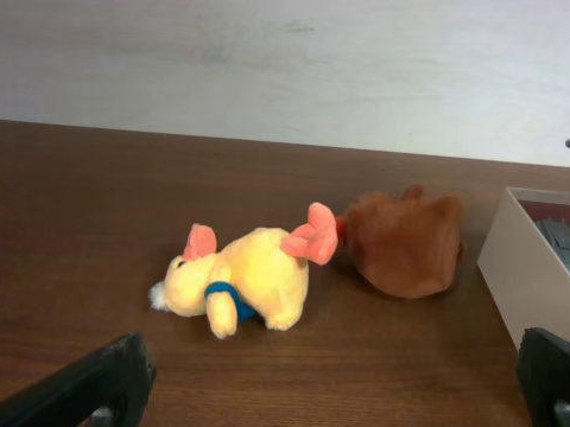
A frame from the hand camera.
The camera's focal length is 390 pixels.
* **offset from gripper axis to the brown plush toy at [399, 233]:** 5.1 cm right; 8.6 cm down
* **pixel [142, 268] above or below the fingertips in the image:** above
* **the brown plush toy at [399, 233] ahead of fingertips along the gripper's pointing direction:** 21.7 cm
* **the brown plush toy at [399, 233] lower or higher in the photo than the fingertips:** higher
